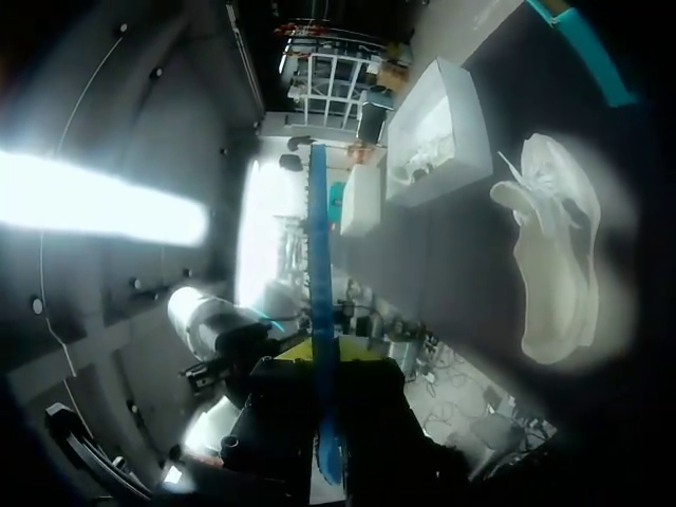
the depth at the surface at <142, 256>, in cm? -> 212.1
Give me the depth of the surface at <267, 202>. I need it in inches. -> 171.6
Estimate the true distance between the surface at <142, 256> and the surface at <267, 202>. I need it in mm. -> 2743
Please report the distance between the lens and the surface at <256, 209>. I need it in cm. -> 435.0
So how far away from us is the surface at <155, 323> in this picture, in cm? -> 224.9
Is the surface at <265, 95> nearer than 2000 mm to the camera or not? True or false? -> False.
